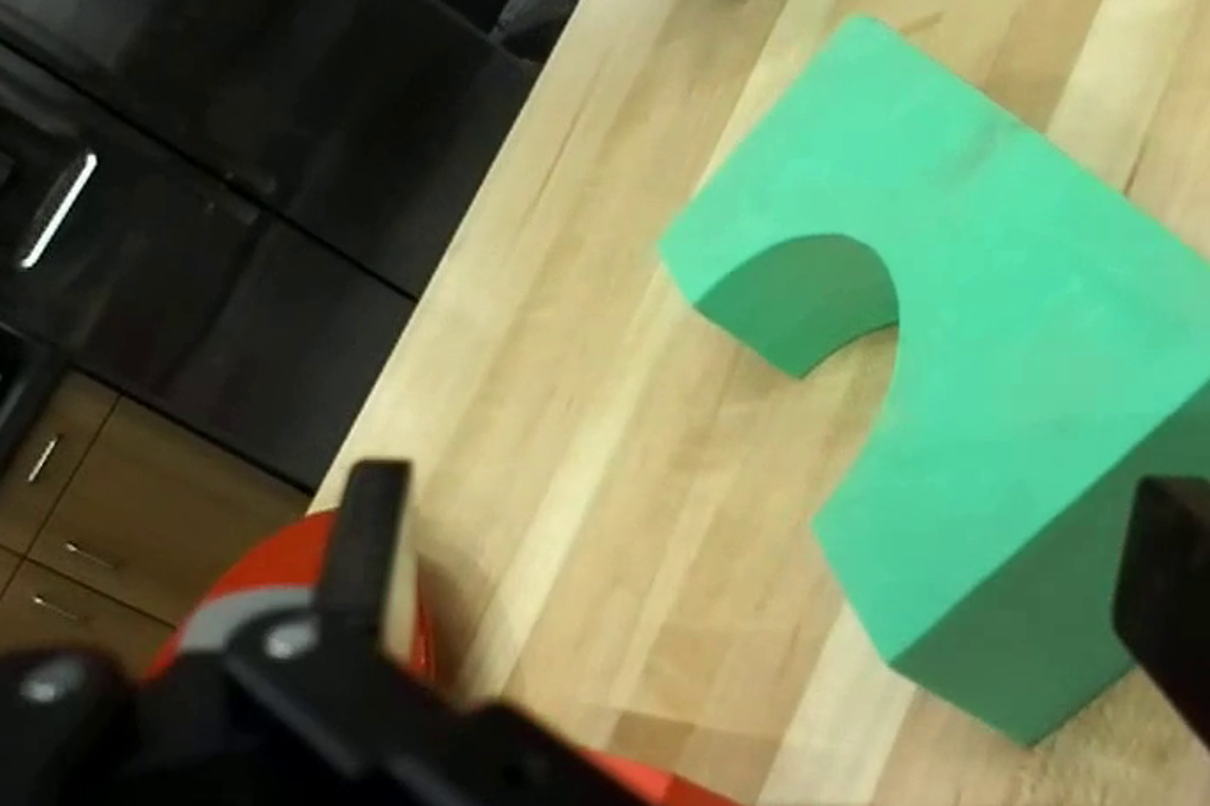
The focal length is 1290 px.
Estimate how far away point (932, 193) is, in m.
0.245
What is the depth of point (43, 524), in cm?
196.2
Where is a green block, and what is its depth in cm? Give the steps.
Pixel: (1045, 337)
Opposite edges: (829, 569), (1142, 210)
Size in pixels = √((1142 - 829)² + (569 - 210)²) = 476 px
Actual size ≈ 7.6 cm
Distance = focal length × actual size / size in pixels = 1290 × 7.6 / 476 = 20.6 cm
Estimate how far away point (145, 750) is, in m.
0.107
